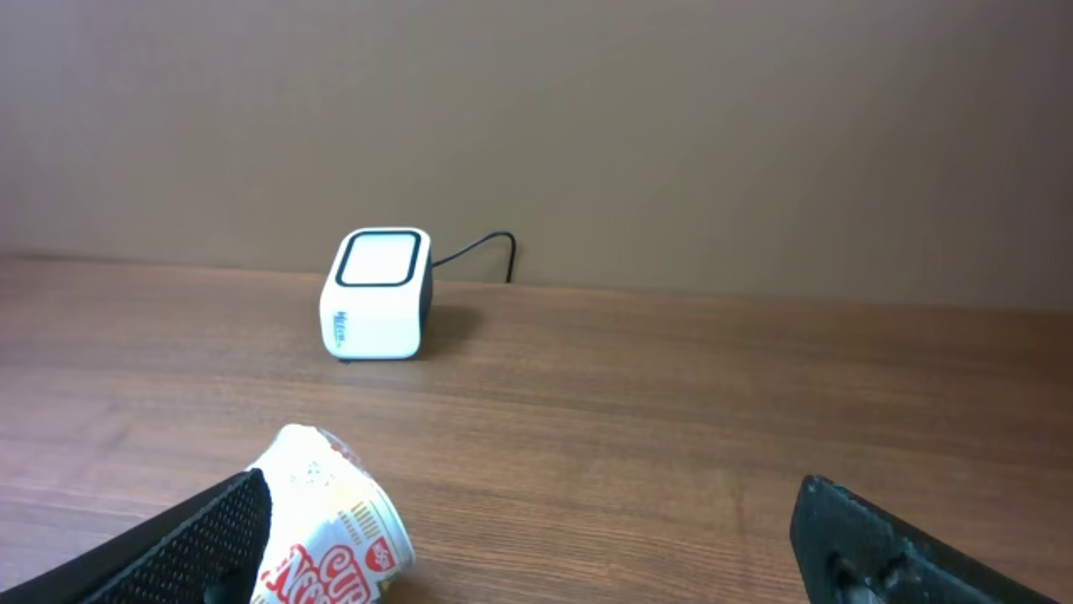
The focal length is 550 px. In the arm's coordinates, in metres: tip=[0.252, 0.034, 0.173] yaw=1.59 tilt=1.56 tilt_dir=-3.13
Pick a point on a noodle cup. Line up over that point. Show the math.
Noodle cup: pixel (331, 541)
Going straight down, the gripper lands: below the picture
Error right in the picture: about -0.083 m
Error up in the picture: about 0.089 m
Picture right, in the arm's axes = (cos(yaw), sin(yaw)) = (cos(1.59), sin(1.59)) = (-0.019, 1.000)
Picture up, in the arm's axes = (-sin(yaw), cos(yaw)) = (-1.000, -0.019)
Move = error right * picture right + error up * picture up = -0.083 * (-0.019, 1.000) + 0.089 * (-1.000, -0.019) = (-0.087, -0.085) m
New position = tip + move = (0.252, 0.034) + (-0.087, -0.085) = (0.165, -0.051) m
Distance to move = sqrt((-0.087)^2 + (-0.085)^2) = 0.122 m
Lined up before moving (within 0.02 m)? 0.122 >= 0.02, so no
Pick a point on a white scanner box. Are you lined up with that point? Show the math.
White scanner box: pixel (378, 292)
Going straight down, the gripper lands: below the picture
Error right in the picture: about -0.137 m
Error up in the picture: about 0.366 m
Picture right, in the arm's axes = (cos(yaw), sin(yaw)) = (cos(1.59), sin(1.59)) = (-0.019, 1.000)
Picture up, in the arm's axes = (-sin(yaw), cos(yaw)) = (-1.000, -0.019)
Move = error right * picture right + error up * picture up = -0.137 * (-0.019, 1.000) + 0.366 * (-1.000, -0.019) = (-0.363, -0.144) m
New position = tip + move = (0.252, 0.034) + (-0.363, -0.144) = (-0.111, -0.110) m
Distance to move = sqrt((-0.363)^2 + (-0.144)^2) = 0.391 m
Lined up (within 0.02 m)? 0.391 >= 0.02, so no
